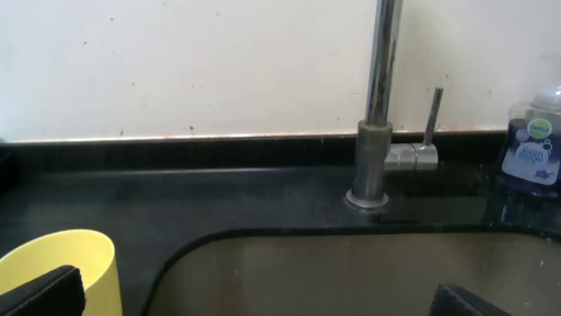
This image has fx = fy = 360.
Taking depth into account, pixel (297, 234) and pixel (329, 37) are 24.3 cm apart.
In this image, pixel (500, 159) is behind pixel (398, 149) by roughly 9.2 cm.
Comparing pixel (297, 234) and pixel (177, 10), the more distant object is pixel (177, 10).
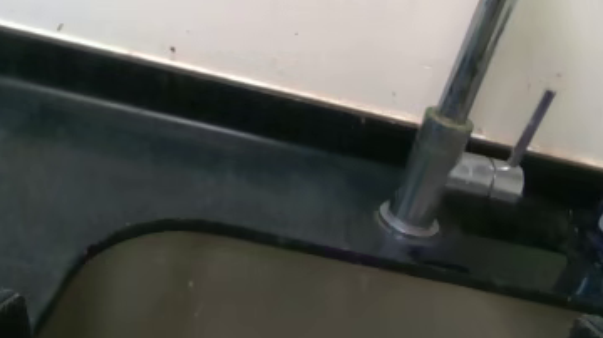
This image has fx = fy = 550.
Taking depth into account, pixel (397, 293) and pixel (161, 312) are 16.1 cm apart.
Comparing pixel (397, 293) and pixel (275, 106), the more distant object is pixel (275, 106).
